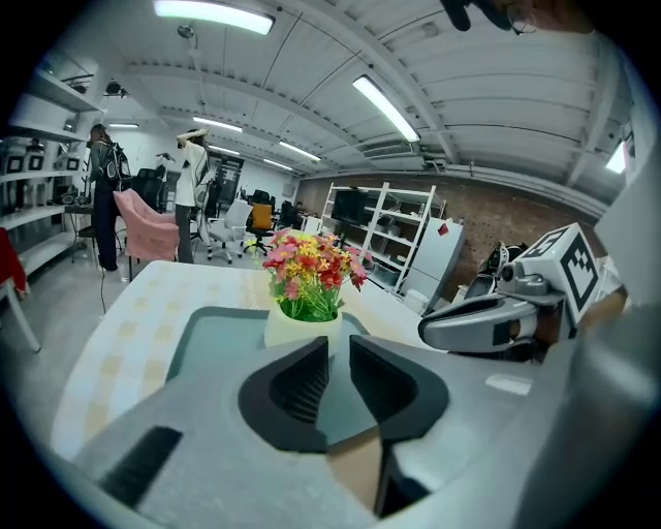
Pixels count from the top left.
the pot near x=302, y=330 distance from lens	19.6 cm
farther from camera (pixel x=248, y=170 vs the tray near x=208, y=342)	pixel x=248, y=170
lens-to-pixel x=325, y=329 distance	21.2 cm
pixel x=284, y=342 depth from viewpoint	19.5 cm
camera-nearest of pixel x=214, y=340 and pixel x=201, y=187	pixel x=214, y=340
